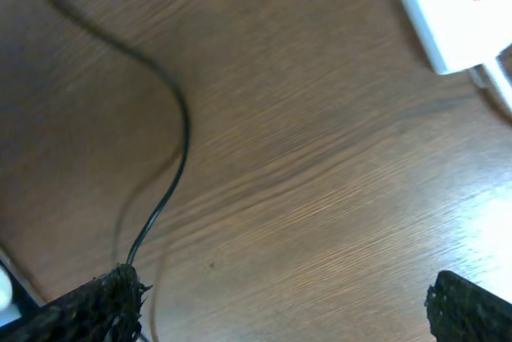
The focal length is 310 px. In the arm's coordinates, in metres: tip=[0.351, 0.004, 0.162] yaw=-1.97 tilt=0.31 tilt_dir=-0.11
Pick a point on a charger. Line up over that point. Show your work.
Charger: pixel (468, 28)
Where the gripper would land: (307, 184)
Gap right in the image ≈ 0.112 m
Gap up in the image ≈ 0.117 m
Image right, in the arm's axes = (cos(yaw), sin(yaw)) = (cos(-1.97), sin(-1.97)) = (-0.389, -0.921)
Image up, in the arm's axes = (-sin(yaw), cos(yaw)) = (0.921, -0.389)
Move = gap right · image right + gap up · image up = 0.112 · (-0.389, -0.921) + 0.117 · (0.921, -0.389) = (0.064, -0.149) m
Goal = tip + move = (0.351, 0.004) + (0.064, -0.149) = (0.415, -0.145) m
Length of the move = √(0.064² + (-0.149)²) = 0.162 m
Lined up to begin with (within 0.02 m)? 0.162 ≥ 0.02, so no
